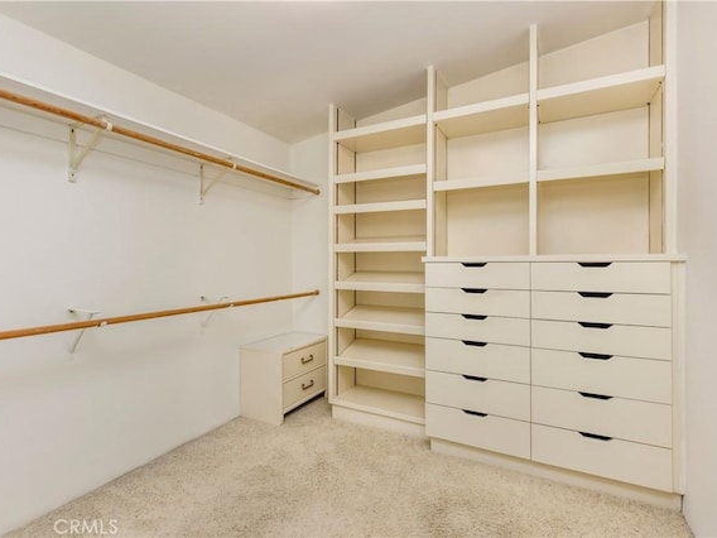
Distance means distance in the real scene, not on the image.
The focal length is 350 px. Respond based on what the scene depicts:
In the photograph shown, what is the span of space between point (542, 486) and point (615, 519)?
0.97ft

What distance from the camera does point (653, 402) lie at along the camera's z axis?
64.0 inches

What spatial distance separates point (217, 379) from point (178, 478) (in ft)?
2.22

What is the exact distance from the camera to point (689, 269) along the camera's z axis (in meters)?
1.55

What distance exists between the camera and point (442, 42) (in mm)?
1999

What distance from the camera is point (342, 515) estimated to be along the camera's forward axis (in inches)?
61.4

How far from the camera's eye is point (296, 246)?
3.17m

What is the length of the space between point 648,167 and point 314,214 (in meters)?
2.22

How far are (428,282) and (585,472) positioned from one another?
1.19 metres

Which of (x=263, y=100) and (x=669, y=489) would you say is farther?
(x=263, y=100)

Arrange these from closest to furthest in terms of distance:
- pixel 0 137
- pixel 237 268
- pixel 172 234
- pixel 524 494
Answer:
pixel 0 137 < pixel 524 494 < pixel 172 234 < pixel 237 268

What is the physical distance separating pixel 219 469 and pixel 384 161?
2365 mm

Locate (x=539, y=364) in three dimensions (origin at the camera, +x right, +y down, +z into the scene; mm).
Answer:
(918, 485, 1838)

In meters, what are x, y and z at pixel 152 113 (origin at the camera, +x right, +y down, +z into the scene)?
(-1.18, -0.89, 1.98)

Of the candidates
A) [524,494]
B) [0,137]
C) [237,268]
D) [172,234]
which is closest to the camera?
[0,137]

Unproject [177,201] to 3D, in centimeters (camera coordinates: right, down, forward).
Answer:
(-110, -41, 212)

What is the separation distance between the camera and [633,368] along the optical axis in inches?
65.4

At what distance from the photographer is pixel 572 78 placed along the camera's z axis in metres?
2.19

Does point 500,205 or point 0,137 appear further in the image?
point 500,205

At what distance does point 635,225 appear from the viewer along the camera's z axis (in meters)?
2.06

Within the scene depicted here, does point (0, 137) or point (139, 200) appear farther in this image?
point (139, 200)

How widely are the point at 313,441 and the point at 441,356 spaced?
0.96m

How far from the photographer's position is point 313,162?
3.10 meters
